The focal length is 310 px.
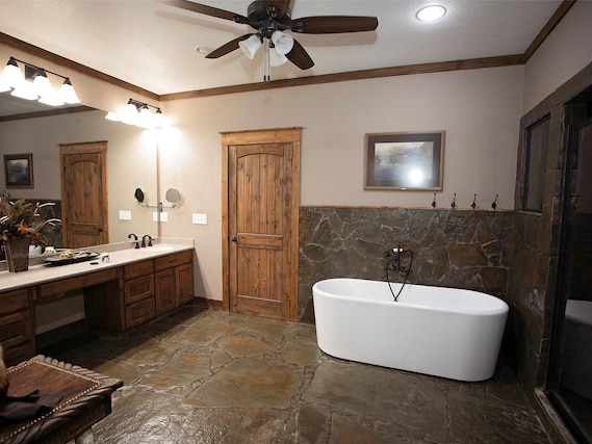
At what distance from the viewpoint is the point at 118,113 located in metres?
3.76

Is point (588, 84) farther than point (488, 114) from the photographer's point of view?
No

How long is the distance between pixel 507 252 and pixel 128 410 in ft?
11.6

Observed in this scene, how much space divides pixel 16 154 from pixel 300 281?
306 cm

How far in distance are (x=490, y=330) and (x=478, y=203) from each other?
1.27 meters

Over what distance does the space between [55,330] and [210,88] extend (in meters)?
3.24

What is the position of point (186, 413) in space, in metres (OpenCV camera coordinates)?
(-0.78, 1.36, 2.21)

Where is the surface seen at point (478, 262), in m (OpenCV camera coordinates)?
(1.86, 0.41, 3.14)

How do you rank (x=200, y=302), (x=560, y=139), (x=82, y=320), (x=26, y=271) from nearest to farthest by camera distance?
(x=560, y=139) < (x=26, y=271) < (x=82, y=320) < (x=200, y=302)

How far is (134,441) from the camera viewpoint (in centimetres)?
196

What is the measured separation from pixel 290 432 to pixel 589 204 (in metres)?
2.60

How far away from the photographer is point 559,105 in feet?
7.06

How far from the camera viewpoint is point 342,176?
3.54 m

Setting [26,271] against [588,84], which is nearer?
[588,84]

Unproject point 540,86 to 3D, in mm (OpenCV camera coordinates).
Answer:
(2033, -1125, 2541)

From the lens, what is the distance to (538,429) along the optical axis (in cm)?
207

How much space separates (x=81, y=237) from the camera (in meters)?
3.42

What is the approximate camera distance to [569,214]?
2.13m

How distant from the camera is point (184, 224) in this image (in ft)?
14.1

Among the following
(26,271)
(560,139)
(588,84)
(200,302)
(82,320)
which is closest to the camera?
(588,84)

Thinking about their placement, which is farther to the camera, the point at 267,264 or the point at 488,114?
the point at 267,264

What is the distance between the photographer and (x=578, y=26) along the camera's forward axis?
1951mm

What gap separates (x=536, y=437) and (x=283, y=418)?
1675 millimetres
